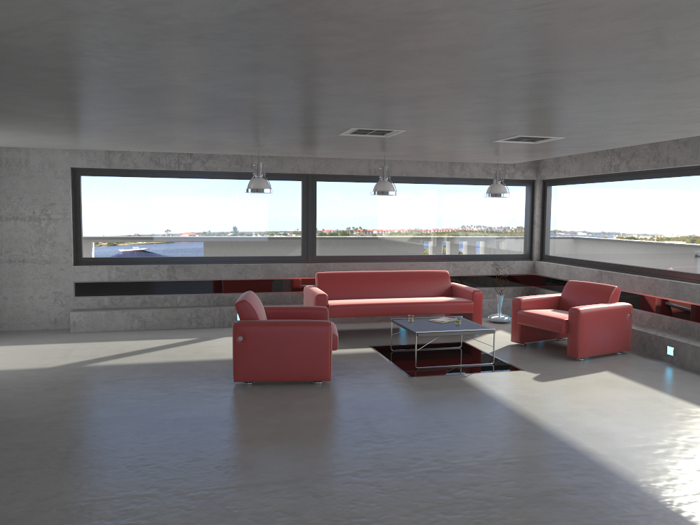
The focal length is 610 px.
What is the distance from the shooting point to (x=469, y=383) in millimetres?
6509

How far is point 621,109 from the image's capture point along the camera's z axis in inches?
186

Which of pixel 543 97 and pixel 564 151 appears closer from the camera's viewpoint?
pixel 543 97

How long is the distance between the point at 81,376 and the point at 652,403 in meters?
5.93

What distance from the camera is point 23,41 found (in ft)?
9.80

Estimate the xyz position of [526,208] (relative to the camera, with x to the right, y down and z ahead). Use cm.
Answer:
(328, -100, 1126)

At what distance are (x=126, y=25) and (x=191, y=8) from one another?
43cm

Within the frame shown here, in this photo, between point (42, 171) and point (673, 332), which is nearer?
point (673, 332)

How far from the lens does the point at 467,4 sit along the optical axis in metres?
2.40

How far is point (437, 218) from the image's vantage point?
10850 millimetres

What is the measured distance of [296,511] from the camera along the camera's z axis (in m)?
3.69

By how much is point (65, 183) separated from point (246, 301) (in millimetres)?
4471

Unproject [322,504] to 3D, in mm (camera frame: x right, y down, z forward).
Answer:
(-169, 1509, 3785)

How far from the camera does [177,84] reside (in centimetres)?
396

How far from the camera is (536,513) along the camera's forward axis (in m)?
3.69

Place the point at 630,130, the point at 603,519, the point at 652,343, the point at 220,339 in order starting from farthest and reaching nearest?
the point at 220,339
the point at 652,343
the point at 630,130
the point at 603,519

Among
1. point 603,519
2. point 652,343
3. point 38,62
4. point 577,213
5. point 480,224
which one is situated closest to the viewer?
point 38,62

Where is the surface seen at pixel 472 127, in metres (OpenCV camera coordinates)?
(1.16, -1.29, 5.79)

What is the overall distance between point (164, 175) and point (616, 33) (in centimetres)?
799

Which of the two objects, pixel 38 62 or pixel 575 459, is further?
pixel 575 459

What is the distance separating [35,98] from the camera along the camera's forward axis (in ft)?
14.9

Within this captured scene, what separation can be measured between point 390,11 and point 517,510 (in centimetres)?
297

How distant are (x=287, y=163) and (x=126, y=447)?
615 cm
